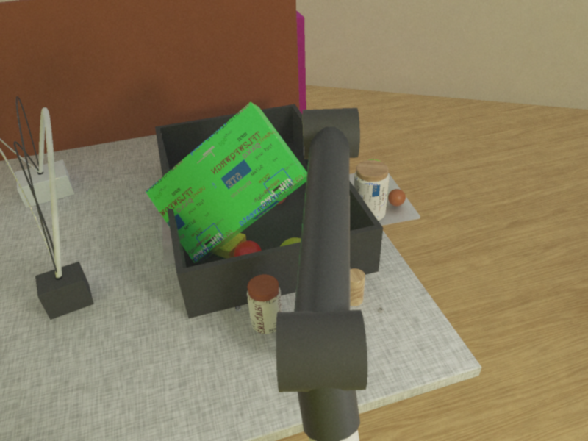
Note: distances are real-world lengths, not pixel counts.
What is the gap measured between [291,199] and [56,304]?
581 millimetres

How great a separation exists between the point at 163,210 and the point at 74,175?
1.627 feet

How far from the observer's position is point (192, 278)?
861 millimetres

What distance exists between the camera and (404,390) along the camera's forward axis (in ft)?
2.572

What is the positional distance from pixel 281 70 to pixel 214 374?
1024 mm

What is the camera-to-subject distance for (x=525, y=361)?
5.308 feet

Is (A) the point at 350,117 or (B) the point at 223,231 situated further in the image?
(B) the point at 223,231

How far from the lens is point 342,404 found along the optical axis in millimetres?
386

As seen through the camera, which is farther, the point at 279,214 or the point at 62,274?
the point at 279,214

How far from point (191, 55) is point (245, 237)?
65.9cm

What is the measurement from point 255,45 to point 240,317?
2.930ft

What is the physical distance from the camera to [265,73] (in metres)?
1.505

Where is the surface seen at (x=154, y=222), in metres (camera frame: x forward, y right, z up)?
(1.161, -0.341, -0.004)

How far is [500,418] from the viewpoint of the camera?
146.5 centimetres

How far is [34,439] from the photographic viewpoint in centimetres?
74.1

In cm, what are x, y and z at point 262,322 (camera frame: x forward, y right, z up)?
(85.6, -5.6, -18.4)

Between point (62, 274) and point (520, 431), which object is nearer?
point (62, 274)

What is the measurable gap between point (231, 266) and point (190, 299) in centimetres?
10.3

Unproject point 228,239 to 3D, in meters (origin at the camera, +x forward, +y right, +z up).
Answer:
(1.005, -0.138, -0.040)

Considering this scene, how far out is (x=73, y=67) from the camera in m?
1.330

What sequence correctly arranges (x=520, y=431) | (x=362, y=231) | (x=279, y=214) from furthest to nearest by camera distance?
(x=520, y=431)
(x=279, y=214)
(x=362, y=231)

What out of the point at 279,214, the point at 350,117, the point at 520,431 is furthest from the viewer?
the point at 520,431

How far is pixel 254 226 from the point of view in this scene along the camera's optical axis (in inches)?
44.43
